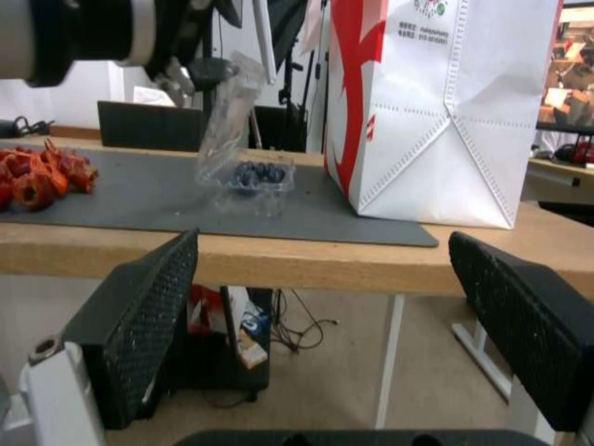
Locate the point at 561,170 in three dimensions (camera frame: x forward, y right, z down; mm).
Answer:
(1091, 971, -155)

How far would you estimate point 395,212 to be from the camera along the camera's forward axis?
357mm

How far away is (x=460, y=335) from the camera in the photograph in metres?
1.70

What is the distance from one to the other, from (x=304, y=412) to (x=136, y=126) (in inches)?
37.15

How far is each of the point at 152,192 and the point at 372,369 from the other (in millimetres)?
1265

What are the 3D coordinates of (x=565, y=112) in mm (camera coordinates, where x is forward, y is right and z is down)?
(1161, 1050, -335)

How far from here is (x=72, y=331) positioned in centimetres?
6.6

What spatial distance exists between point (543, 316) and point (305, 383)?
128.7cm

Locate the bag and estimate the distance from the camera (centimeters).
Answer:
[445,111], 33.6 centimeters

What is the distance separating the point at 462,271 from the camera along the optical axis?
11.2 centimetres

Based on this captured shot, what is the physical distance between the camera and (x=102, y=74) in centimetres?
75.8

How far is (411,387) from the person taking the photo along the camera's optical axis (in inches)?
52.41

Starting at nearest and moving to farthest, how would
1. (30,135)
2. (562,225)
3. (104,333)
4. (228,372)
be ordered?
(104,333), (562,225), (30,135), (228,372)

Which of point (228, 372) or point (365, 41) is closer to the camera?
point (365, 41)

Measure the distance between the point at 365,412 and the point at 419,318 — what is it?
0.79 metres

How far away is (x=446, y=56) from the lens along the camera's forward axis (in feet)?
1.06

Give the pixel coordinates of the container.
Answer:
(253, 186)

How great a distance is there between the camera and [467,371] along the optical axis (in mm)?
1474

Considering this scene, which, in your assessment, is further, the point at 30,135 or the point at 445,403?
the point at 445,403
